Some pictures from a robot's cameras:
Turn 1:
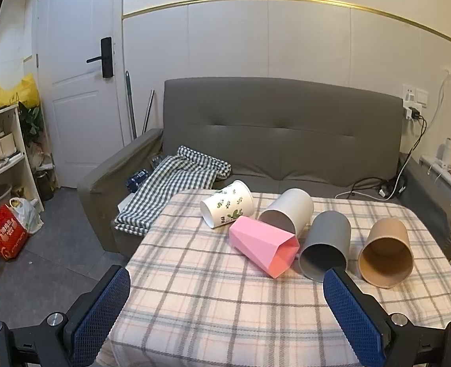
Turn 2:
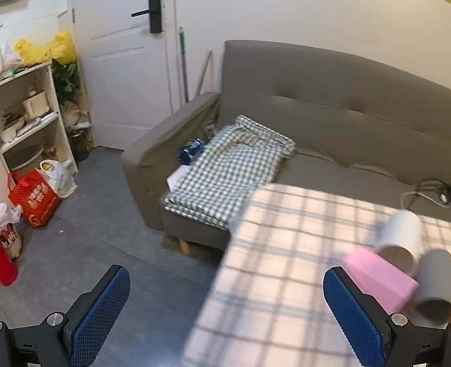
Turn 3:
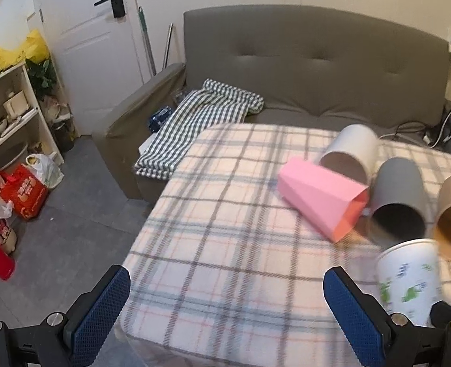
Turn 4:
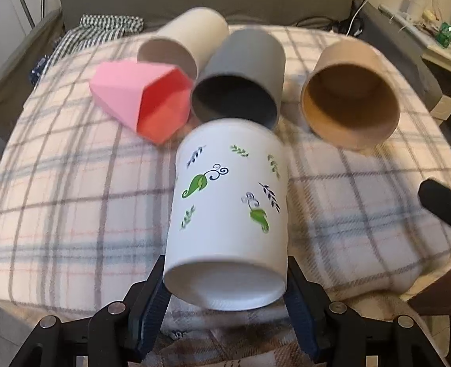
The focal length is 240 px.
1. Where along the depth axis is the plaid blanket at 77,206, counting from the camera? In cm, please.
17.7 centimetres
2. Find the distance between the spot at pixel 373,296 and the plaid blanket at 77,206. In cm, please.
24.1 centimetres
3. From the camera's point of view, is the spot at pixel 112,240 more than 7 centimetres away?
Yes
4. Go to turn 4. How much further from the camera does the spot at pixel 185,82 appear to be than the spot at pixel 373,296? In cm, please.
5.7 centimetres
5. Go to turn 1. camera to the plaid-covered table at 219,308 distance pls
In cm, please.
27.5 centimetres
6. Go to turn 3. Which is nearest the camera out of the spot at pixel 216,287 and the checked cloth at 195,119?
The spot at pixel 216,287
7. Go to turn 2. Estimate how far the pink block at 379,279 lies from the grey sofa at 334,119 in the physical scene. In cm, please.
78.5 centimetres
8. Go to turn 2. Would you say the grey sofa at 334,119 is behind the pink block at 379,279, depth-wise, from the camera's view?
Yes
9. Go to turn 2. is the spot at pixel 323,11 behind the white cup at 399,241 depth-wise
Yes
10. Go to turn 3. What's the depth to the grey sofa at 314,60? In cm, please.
81.1 centimetres
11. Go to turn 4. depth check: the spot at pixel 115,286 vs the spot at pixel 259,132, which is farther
The spot at pixel 115,286
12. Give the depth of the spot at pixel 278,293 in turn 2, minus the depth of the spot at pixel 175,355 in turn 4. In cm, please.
13.9 centimetres
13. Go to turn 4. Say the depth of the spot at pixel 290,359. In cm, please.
10.4 centimetres
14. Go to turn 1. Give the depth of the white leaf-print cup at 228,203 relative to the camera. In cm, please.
41.7 centimetres
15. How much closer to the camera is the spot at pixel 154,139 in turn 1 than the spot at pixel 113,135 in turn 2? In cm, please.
47.8 centimetres
